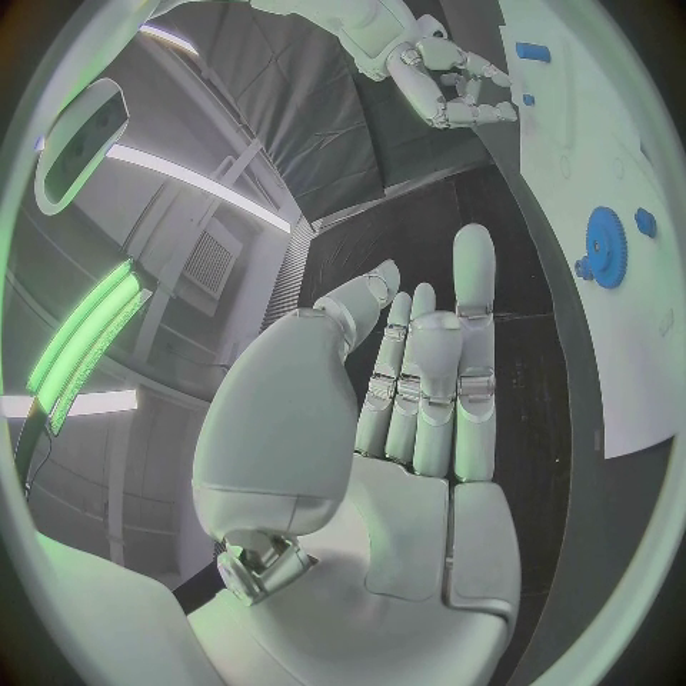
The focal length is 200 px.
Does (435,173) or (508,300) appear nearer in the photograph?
(508,300)

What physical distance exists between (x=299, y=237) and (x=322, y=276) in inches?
21.75

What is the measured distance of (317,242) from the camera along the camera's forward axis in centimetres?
128.7

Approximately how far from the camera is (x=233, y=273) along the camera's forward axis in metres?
1.701

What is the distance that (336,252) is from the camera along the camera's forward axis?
3.729 ft

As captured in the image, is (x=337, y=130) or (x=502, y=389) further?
(x=337, y=130)

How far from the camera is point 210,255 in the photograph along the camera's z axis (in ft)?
4.931

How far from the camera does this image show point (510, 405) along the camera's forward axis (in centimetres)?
52.3

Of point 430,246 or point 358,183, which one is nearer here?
point 430,246

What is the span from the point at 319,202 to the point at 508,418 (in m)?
1.361

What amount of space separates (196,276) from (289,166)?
1165 mm

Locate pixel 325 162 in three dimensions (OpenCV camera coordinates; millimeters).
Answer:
(-120, -846, 924)

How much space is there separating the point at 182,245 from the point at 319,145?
1344 millimetres

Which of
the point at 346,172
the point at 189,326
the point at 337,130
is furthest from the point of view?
the point at 189,326

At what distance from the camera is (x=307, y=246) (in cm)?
133.4

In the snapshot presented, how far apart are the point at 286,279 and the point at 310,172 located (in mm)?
618

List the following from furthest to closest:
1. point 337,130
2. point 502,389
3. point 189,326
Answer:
point 189,326
point 337,130
point 502,389

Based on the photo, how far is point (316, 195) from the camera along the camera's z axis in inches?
43.21

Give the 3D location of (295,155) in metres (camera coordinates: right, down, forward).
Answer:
(-0.295, -0.887, 0.897)

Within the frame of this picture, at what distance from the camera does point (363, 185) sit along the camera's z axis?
101.9cm

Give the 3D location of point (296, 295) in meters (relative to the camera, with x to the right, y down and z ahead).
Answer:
(-0.319, -0.261, 1.210)

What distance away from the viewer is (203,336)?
1.473 m

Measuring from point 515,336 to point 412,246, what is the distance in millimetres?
568
